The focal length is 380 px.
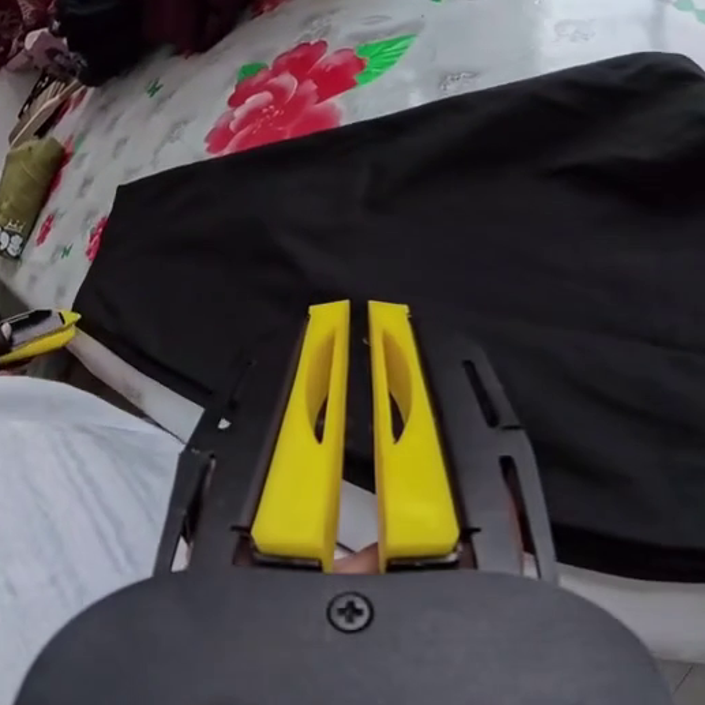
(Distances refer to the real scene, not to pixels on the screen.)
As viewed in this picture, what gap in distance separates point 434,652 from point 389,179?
1.031 ft

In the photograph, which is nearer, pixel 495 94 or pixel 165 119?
pixel 495 94

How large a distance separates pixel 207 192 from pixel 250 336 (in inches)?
8.07

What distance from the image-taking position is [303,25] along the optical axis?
40.7cm

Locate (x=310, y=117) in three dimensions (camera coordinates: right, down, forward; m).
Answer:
(-0.044, -0.251, 0.362)

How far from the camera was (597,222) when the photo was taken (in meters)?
0.219

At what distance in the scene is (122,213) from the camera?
1.693 ft

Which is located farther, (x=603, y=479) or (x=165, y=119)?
(x=165, y=119)

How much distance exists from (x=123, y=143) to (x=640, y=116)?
80.2 centimetres

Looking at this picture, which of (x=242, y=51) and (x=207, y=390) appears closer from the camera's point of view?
(x=207, y=390)

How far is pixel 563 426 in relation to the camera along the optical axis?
21.0 centimetres

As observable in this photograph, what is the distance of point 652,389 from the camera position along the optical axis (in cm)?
18.7

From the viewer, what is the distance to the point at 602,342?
20.8 centimetres

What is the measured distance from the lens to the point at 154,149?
0.517 m

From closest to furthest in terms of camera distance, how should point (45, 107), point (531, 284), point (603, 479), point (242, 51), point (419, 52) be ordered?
point (603, 479) → point (531, 284) → point (419, 52) → point (242, 51) → point (45, 107)

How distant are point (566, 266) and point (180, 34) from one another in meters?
0.752

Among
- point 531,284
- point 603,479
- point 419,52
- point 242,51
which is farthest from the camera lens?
point 242,51

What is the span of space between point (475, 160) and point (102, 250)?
1.853 ft

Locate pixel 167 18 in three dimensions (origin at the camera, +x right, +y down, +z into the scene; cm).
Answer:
(-34.6, -61.7, 48.9)

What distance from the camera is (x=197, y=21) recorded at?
0.482m

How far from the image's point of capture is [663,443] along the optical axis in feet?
0.583

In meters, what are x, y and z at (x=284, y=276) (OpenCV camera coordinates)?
(-0.061, -0.067, 0.331)

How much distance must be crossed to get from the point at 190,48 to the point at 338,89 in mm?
432
